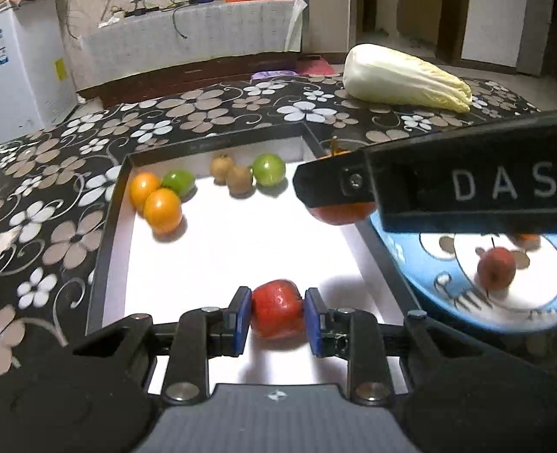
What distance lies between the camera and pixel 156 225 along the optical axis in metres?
0.24

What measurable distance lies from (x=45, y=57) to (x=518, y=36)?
3.78 metres

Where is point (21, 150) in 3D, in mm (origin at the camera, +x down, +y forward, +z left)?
(-127, 409, 441)

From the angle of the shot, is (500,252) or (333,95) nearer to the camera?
(500,252)

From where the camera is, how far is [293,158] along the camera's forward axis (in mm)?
317

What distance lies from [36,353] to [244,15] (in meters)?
1.71

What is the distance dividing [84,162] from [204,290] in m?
0.28

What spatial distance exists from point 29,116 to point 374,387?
76.78 inches

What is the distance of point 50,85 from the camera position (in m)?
1.39

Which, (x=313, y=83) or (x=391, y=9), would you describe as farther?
(x=391, y=9)

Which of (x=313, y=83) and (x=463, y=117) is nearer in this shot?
(x=463, y=117)

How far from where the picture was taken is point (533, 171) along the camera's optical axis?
4.4 centimetres

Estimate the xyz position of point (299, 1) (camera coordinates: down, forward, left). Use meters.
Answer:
(-1.177, 1.384, -0.108)

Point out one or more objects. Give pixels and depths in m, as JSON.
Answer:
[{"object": "blue plate", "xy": [537, 316], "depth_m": 0.163}, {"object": "white tray", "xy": [235, 246], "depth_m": 0.242}, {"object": "red apple", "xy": [276, 309], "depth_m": 0.148}, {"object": "napa cabbage", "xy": [406, 79], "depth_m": 0.390}]

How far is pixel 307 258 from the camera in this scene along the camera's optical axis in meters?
0.23

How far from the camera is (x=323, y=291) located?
8.27 inches

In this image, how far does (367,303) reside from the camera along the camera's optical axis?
0.20 m

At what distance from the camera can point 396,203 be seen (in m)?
0.07
